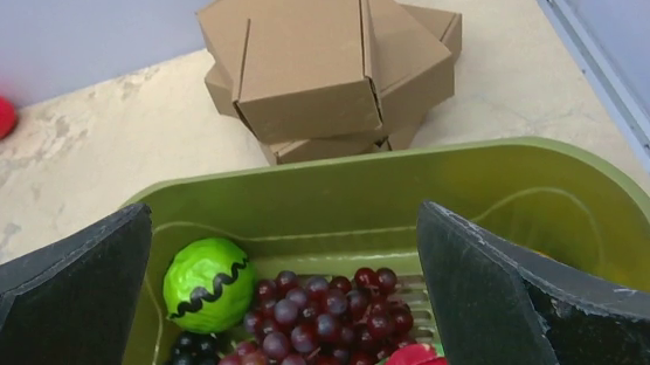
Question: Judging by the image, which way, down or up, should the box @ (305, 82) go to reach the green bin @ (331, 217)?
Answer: down

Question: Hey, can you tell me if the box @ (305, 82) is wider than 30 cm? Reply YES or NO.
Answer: NO

